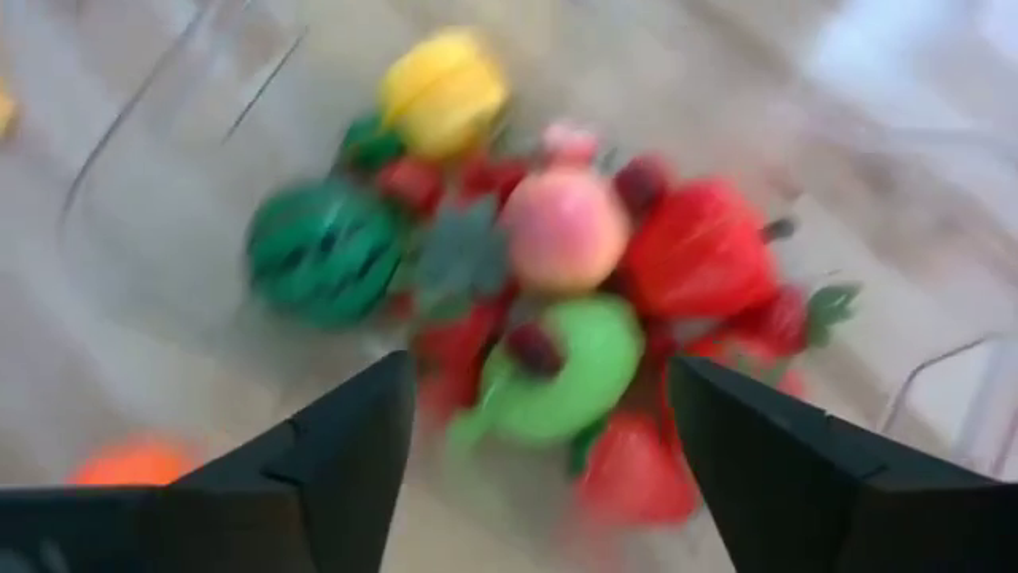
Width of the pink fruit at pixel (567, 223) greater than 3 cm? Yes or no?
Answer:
yes
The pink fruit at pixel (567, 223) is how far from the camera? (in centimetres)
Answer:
20.9
